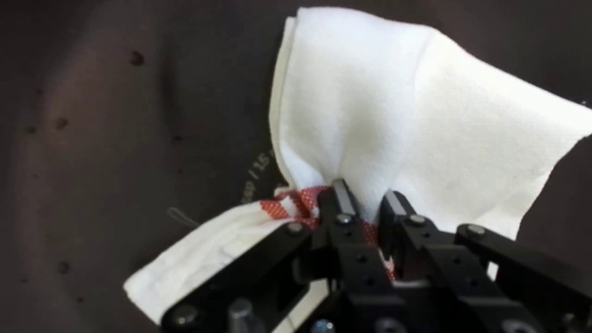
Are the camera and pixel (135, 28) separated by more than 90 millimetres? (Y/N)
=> Y
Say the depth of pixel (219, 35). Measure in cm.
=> Roughly 14.7 centimetres
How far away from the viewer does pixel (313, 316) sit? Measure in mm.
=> Roughly 88 millimetres
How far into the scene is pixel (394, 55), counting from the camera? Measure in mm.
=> Roughly 143 millimetres
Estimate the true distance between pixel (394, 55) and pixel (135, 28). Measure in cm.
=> Roughly 10.7 centimetres
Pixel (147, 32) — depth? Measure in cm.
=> Roughly 14.0 centimetres
